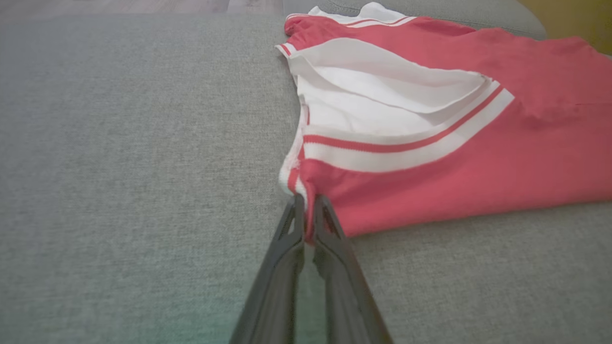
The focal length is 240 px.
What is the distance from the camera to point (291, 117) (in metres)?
0.159

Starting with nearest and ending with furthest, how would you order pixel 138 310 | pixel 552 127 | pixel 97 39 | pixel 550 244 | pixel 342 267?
pixel 342 267 < pixel 138 310 < pixel 550 244 < pixel 552 127 < pixel 97 39

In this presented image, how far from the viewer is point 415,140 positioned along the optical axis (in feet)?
0.436

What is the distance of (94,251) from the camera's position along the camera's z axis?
3.97 inches

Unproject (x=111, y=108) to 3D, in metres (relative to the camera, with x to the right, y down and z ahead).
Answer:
(-0.123, -0.040, 0.152)

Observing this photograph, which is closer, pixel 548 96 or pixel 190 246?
pixel 190 246

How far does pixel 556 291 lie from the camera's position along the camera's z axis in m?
0.109

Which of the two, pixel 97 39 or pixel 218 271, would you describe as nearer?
pixel 218 271

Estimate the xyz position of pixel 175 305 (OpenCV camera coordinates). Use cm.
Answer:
(-5.2, 5.3, 9.3)

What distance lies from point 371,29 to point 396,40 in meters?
0.030

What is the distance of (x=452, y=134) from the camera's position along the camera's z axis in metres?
0.146

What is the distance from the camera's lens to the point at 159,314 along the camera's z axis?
0.296 ft

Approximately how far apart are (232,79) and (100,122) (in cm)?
8.7

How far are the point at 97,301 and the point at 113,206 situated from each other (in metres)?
0.043

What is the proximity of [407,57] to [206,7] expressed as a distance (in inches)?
50.55

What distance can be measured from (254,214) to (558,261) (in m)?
0.159

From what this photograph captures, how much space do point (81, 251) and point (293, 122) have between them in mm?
124

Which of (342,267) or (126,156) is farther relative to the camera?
(126,156)

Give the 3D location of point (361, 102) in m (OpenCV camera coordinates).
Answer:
(0.035, -0.044, 0.155)

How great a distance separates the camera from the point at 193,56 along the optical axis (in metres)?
0.198

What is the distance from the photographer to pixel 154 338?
86mm

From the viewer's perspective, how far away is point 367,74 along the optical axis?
0.559 ft

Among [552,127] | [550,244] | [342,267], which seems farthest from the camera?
[552,127]
